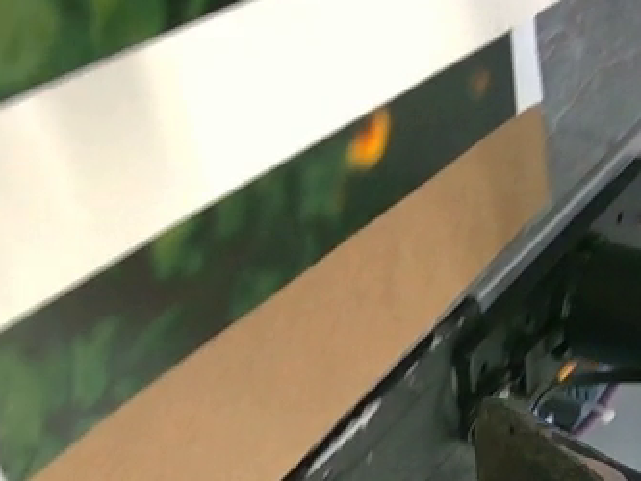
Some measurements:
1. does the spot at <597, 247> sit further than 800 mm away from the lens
Nope.
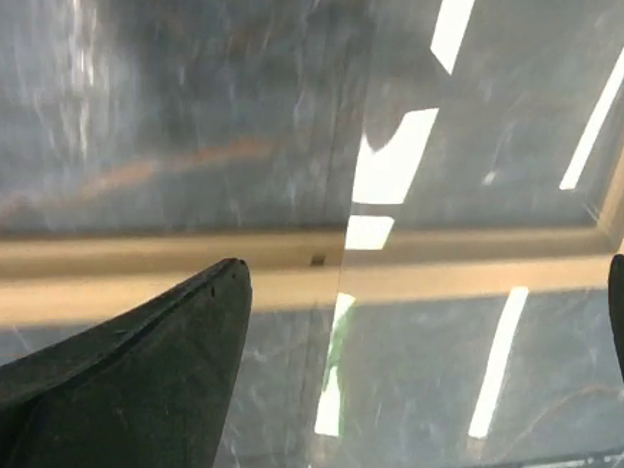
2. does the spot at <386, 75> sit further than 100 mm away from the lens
Yep.
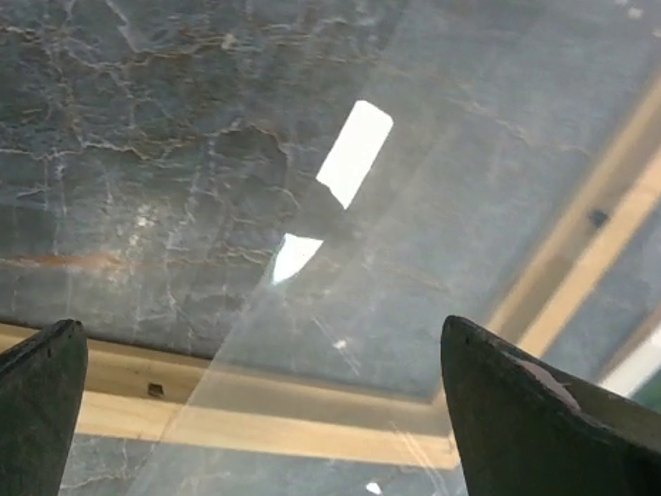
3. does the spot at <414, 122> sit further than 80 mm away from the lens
Yep.
